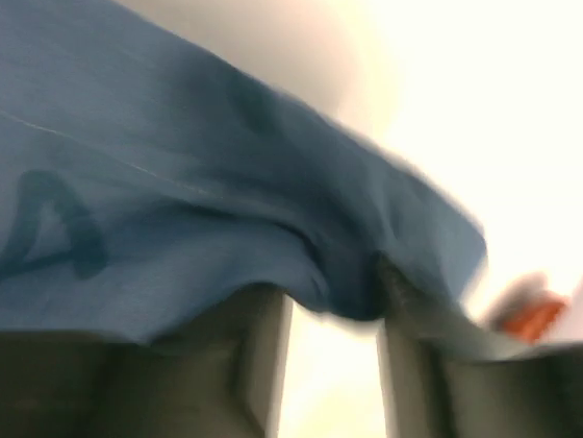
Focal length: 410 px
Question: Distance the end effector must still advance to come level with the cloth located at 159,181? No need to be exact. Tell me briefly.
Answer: Approx. 23 mm.

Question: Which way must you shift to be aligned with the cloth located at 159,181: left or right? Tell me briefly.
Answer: Left, I think.

